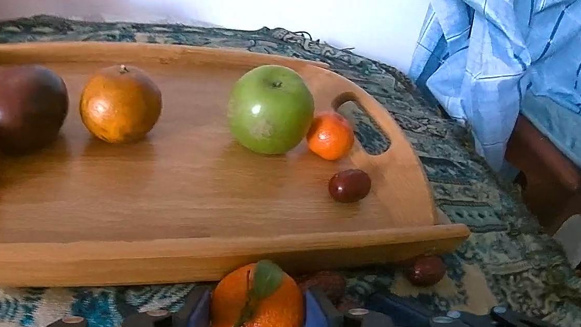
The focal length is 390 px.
the green apple z distance from camera (mm) ... 236
the green apple aperture needed (mm) ... 56
